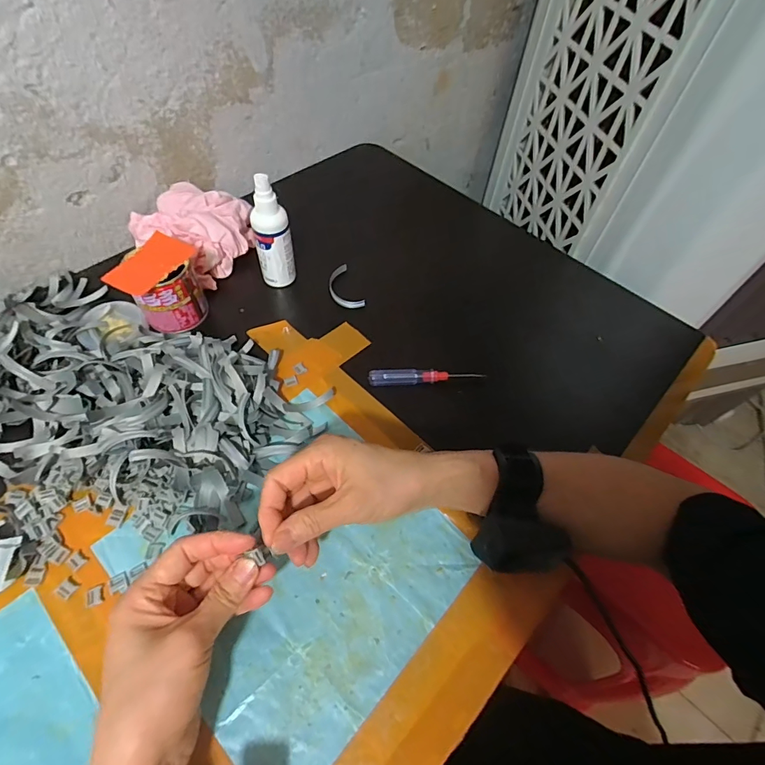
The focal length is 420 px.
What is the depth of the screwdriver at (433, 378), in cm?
44.7
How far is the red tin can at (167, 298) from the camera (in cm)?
44.7
